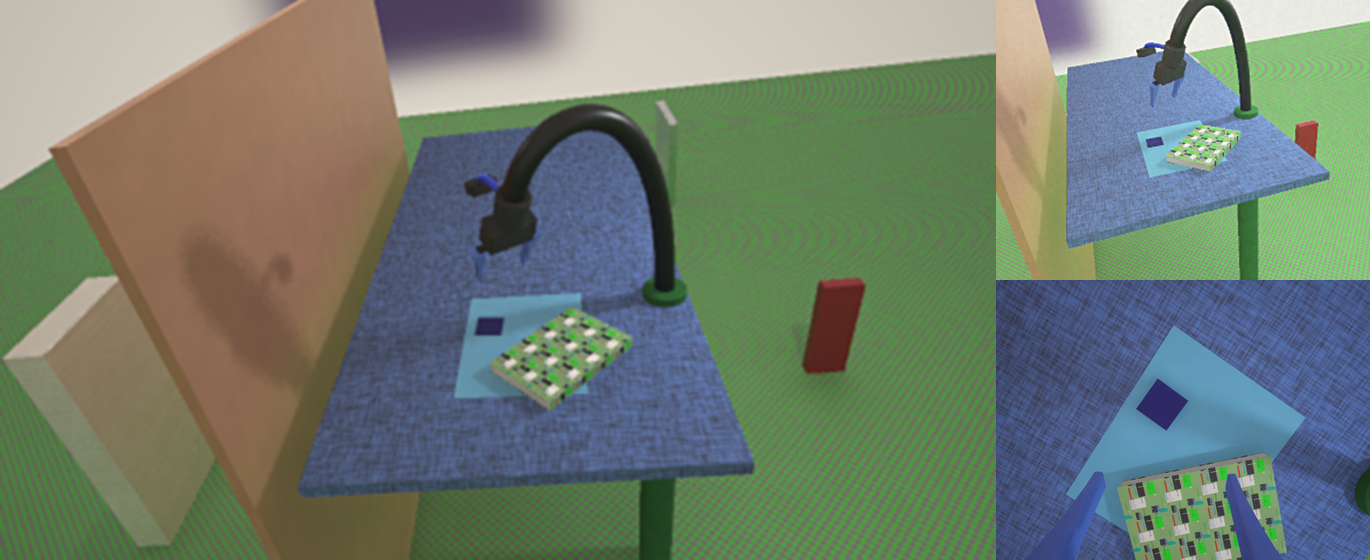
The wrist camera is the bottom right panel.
Operator: camera to the tile @ (1162, 404) distance pls
In m, please.
Robot: approximately 0.281 m
Operator: What's the distance between the surface at (1067, 345) and the book @ (1199, 510)? In m, please.
Robot: approximately 0.305 m
Operator: How far would I have to move to get from the surface at (1289, 551) to the tile @ (1162, 404) in a straight line? In m, please.
Robot: approximately 0.312 m
